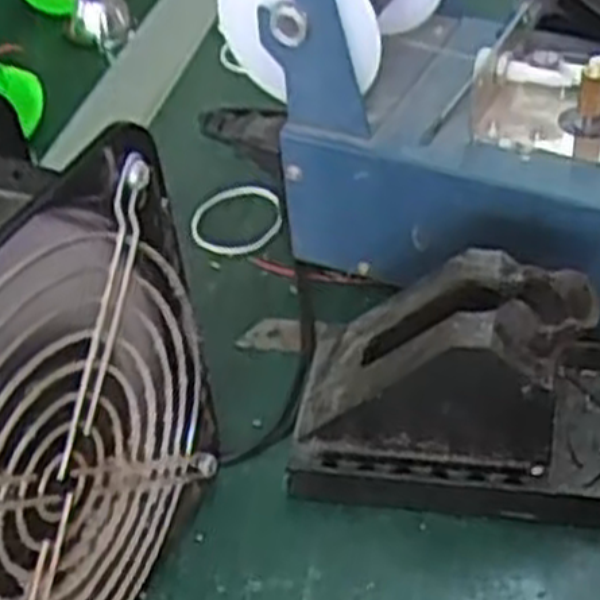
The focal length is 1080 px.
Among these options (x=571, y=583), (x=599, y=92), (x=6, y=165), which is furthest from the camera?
(x=599, y=92)

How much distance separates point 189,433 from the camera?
0.353 meters

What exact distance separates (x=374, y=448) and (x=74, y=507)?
4.40 inches

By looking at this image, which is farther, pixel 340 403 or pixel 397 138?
pixel 397 138

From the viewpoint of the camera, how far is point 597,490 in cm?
36.4

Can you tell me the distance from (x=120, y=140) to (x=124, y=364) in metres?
0.063

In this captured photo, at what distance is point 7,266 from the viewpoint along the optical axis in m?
0.258

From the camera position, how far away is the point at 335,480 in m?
0.368

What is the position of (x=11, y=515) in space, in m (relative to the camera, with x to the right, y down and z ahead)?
(-0.073, 0.055, 0.276)

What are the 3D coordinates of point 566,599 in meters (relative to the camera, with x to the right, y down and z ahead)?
(0.086, 0.096, 0.336)

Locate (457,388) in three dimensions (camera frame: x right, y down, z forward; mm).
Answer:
(51, 29, 344)

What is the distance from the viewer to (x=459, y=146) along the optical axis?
408mm

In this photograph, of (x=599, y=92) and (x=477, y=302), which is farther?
(x=599, y=92)

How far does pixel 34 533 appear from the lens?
287mm

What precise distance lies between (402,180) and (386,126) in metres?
0.025

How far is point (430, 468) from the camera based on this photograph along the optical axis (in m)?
0.367

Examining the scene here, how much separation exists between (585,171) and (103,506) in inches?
8.20

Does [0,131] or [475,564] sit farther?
[475,564]

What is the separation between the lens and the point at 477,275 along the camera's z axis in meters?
0.356

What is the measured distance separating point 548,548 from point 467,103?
172 mm

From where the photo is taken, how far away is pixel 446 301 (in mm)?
353

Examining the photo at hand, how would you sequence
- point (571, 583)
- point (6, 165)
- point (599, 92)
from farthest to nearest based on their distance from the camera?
1. point (599, 92)
2. point (571, 583)
3. point (6, 165)

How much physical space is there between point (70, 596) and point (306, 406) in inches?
4.50
